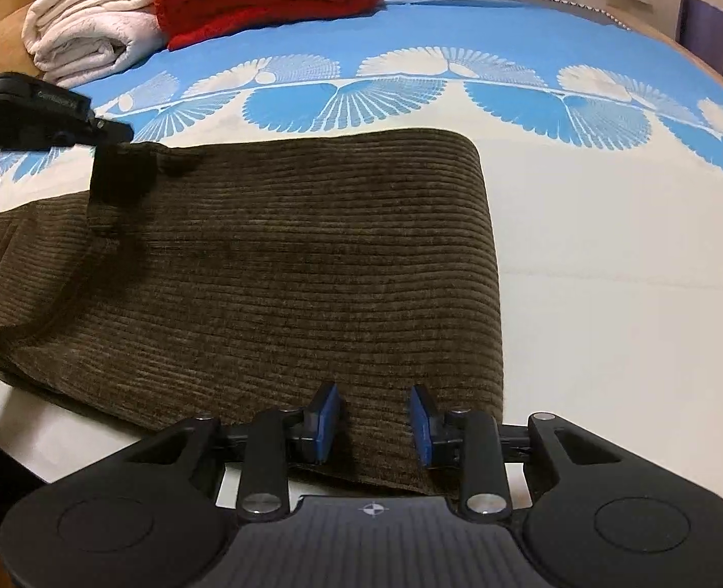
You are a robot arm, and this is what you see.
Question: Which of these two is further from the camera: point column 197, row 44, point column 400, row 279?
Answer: point column 197, row 44

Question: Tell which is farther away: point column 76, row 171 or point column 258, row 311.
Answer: point column 76, row 171

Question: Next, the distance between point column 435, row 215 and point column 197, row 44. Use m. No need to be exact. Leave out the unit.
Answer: 0.94

